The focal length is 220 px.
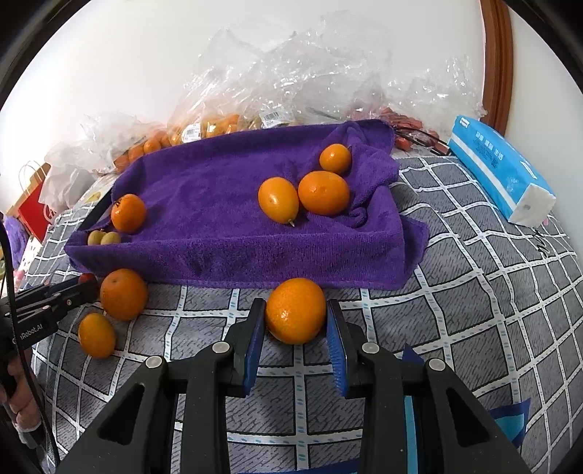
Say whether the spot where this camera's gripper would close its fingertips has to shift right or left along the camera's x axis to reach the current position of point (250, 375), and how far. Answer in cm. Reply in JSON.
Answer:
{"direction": "left", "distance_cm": 1.7}

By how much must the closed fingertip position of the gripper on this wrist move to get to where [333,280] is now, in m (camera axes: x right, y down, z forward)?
(0.022, -0.017, 0.006)

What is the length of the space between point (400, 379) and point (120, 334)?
0.597ft

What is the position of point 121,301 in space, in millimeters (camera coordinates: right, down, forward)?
(-121, 37, 119)

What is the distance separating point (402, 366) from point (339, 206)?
12.4cm

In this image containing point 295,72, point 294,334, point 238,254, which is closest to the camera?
point 294,334

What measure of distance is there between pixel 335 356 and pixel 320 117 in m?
0.324

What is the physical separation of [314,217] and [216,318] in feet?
0.338

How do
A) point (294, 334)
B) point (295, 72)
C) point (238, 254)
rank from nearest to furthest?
point (294, 334), point (238, 254), point (295, 72)

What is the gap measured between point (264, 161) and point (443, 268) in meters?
0.223

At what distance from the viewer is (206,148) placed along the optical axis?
0.275m

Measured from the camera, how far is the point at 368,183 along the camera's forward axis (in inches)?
6.27

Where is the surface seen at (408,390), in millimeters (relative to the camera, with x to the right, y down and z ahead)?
(41, 51, 62)

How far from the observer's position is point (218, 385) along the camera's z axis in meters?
0.059

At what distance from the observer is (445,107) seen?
27.2 centimetres

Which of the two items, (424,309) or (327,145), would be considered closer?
(424,309)

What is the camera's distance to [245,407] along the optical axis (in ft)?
0.299

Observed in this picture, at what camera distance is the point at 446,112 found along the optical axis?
277mm

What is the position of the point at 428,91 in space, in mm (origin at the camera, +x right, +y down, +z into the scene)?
(232, -276, 268)

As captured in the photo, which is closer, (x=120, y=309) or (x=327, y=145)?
(x=120, y=309)

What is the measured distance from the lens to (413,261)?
142 mm

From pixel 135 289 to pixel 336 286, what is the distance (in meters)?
0.141

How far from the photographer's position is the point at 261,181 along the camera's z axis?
0.743 ft

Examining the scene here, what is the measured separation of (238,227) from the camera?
183 millimetres

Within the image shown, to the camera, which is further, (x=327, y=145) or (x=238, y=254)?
(x=327, y=145)

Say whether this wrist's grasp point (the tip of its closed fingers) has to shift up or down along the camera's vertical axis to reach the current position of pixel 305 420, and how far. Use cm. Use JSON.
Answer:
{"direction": "down", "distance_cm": 4.7}

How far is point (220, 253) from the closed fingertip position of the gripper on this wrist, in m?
0.057
